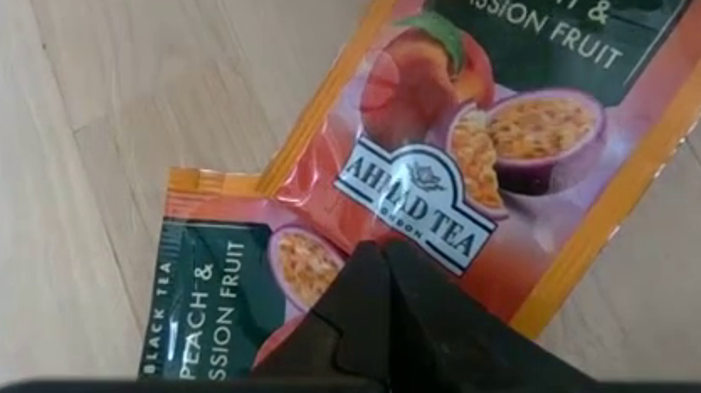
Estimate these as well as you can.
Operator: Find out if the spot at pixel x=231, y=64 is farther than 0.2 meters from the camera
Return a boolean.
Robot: false
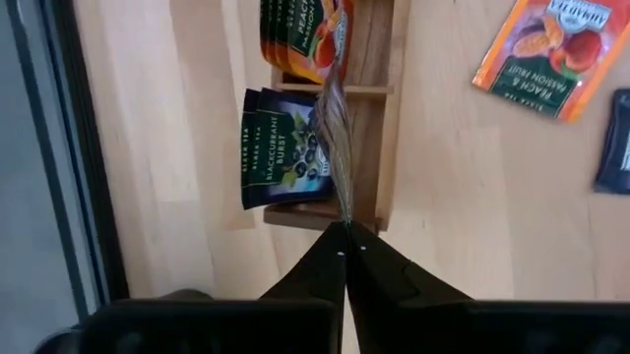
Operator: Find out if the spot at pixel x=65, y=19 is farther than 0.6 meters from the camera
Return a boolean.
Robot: false
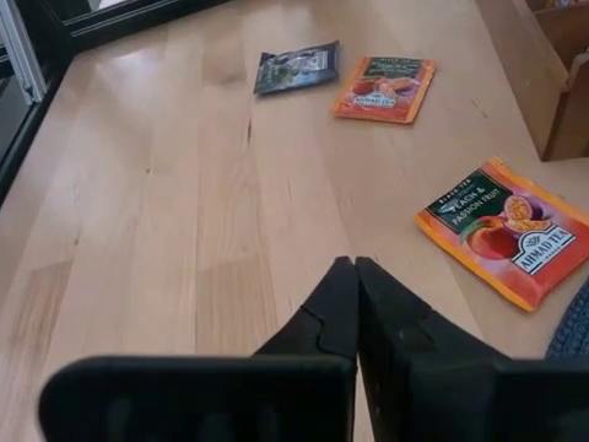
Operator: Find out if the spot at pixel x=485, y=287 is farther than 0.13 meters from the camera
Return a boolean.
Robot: true
